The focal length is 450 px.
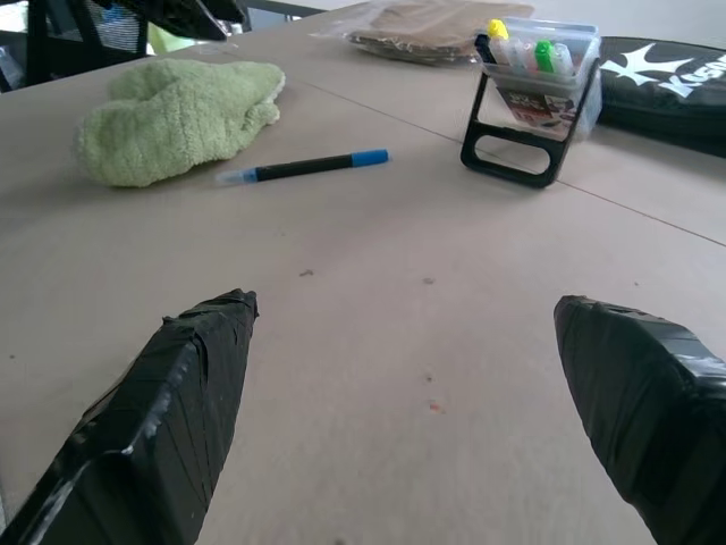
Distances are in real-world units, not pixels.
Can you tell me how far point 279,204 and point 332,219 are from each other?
42 millimetres

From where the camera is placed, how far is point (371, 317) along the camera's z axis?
22.0 centimetres

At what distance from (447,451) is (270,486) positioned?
0.216 ft

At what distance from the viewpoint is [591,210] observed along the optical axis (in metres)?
0.291

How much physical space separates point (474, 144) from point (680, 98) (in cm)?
19.0

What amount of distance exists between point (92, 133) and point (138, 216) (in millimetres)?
95

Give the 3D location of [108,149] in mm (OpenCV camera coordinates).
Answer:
(-187, -93, 333)

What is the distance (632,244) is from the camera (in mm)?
261

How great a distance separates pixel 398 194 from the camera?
0.310 meters

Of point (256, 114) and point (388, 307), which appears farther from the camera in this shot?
point (256, 114)

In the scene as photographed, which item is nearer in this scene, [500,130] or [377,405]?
[377,405]

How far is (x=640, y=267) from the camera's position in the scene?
24.5cm

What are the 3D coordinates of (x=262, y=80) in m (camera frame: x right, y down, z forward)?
(-0.088, -0.178, 0.412)

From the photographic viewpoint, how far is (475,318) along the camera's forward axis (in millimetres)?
217

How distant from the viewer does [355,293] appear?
23.3 cm

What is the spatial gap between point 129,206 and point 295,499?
0.248 m

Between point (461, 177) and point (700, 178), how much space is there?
18.4cm

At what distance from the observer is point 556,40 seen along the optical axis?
0.279 meters

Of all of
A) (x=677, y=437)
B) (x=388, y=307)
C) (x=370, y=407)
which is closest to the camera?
(x=677, y=437)

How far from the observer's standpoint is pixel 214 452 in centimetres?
7.4

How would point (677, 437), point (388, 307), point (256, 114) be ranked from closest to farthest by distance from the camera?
1. point (677, 437)
2. point (388, 307)
3. point (256, 114)

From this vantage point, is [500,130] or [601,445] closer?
[601,445]

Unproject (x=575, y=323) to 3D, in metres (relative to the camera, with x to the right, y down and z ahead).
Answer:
(0.044, 0.010, 0.090)
